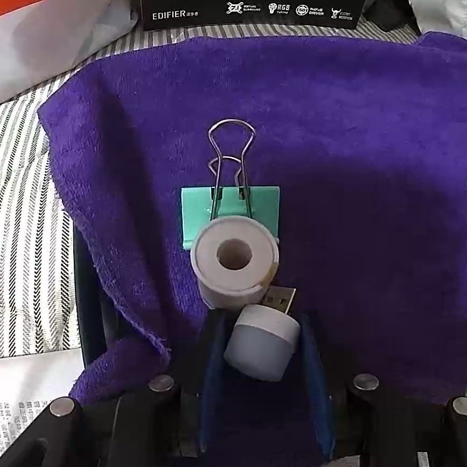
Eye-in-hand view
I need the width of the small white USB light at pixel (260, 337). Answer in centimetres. 2.2 cm
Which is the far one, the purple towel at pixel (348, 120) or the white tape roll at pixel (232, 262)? The purple towel, by depth.
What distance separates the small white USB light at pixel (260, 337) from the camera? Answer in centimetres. I'd estimate 10.5 cm.
